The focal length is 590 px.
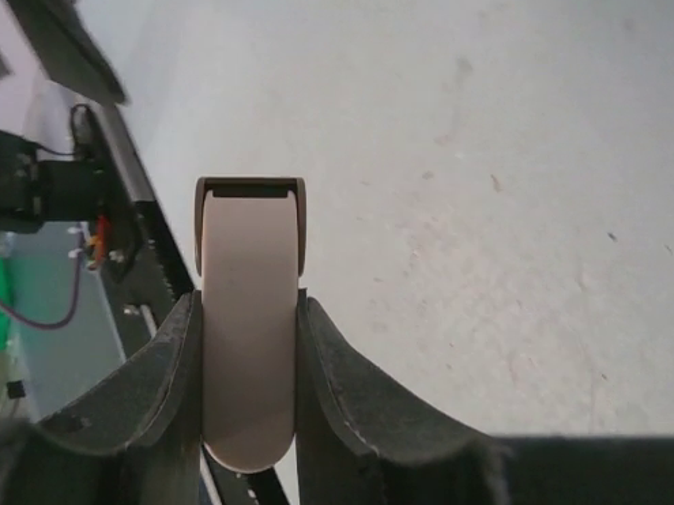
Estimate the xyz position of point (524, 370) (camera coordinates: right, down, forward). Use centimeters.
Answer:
(7.8, 5.0, 26.3)

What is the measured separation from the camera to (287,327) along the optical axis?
0.14m

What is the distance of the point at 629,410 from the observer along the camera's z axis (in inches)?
9.18

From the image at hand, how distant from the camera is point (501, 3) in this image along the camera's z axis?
264 mm

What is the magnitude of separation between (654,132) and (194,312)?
182 millimetres

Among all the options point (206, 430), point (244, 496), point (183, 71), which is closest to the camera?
point (206, 430)

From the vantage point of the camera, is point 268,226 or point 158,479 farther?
point 268,226

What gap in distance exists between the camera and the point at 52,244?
29.41 inches

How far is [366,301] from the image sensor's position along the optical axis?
32.9 centimetres

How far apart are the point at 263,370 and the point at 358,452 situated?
3.04 inches

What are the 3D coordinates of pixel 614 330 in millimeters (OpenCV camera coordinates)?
(103, 29, 235)

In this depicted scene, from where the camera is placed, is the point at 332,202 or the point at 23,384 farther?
the point at 23,384

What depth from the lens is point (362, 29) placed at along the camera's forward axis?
0.32m

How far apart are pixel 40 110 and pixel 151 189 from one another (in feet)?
1.18

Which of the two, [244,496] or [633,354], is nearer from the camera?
[633,354]

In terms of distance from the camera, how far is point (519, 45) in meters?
0.26

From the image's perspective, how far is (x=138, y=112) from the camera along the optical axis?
54.1 centimetres

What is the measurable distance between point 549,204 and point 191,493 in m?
0.20

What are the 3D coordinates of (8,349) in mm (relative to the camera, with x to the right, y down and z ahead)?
(-562, 167, 943)

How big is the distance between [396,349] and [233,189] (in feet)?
0.63

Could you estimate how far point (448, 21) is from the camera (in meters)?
0.28

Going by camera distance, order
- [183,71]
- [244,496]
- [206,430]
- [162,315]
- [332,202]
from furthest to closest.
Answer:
[162,315], [183,71], [244,496], [332,202], [206,430]

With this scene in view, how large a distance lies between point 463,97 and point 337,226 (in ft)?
0.34
